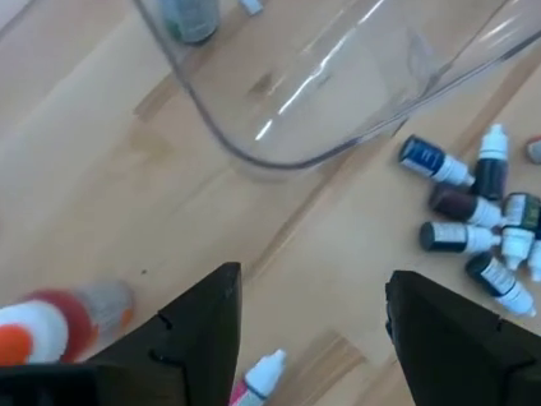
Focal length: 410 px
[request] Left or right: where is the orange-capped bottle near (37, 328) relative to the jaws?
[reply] Left for the orange-capped bottle near (37, 328).
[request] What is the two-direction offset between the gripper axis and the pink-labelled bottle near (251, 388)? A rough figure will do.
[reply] You'd go 3 centimeters left and 11 centimeters down.
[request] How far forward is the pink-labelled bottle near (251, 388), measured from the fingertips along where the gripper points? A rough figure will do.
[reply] 8 centimeters.
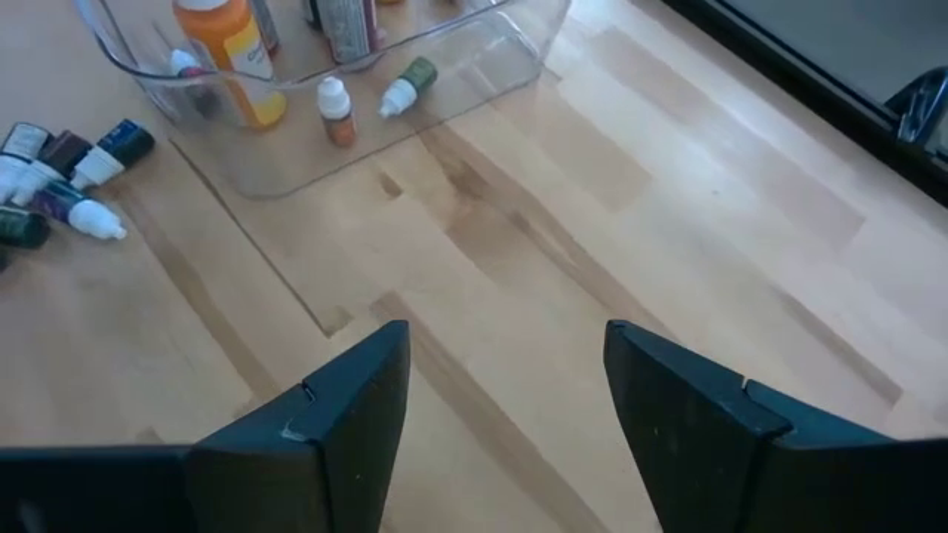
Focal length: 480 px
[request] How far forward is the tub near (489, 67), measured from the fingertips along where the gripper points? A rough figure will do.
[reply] 27 centimeters.
